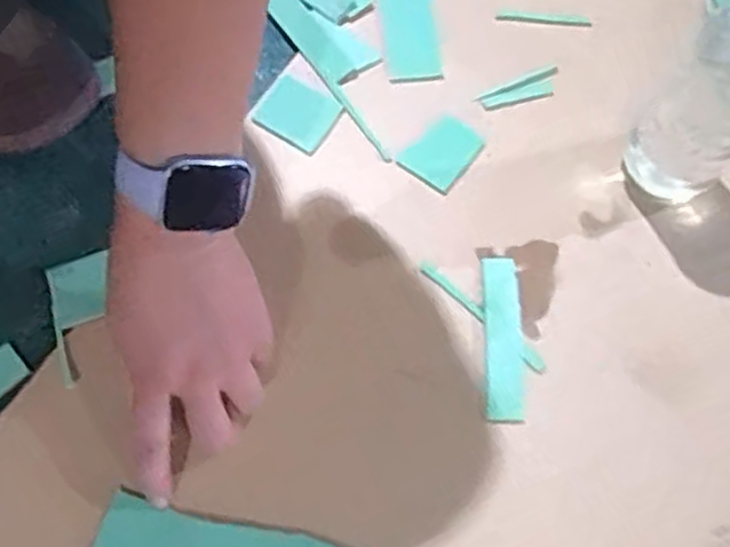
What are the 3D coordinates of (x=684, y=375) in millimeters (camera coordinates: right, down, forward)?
(191, 61, 456)

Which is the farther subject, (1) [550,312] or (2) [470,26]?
(2) [470,26]

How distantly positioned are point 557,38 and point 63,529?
0.44 meters

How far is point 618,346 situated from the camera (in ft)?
1.51

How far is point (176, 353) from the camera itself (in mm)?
381

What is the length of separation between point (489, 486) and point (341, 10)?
0.33m

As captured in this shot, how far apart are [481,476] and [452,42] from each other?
29.3cm

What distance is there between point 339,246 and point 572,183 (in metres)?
0.16

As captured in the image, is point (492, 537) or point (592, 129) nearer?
point (492, 537)

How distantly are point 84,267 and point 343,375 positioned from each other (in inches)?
6.69

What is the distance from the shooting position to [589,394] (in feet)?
1.47

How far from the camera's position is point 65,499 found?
0.42 meters

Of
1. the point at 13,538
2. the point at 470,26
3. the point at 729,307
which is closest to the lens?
the point at 13,538

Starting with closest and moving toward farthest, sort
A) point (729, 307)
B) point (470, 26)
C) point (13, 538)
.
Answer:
point (13, 538)
point (729, 307)
point (470, 26)

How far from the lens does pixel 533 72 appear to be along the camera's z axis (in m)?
0.53

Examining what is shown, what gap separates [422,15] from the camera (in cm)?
53.6

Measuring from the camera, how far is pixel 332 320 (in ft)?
1.50

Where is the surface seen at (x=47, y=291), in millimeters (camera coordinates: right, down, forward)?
(-190, 11, 457)

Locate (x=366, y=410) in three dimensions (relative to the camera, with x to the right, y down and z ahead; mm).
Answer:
(1, 79, 440)

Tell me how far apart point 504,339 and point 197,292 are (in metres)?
0.19

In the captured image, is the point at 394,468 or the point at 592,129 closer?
the point at 394,468

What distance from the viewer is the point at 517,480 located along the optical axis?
16.85 inches

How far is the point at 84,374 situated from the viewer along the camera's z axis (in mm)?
441
